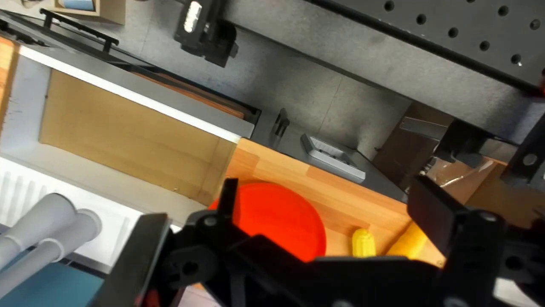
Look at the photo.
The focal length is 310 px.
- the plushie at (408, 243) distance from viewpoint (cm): 44.6
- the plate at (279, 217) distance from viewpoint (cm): 46.2
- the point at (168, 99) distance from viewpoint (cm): 53.4
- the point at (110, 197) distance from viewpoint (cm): 47.4
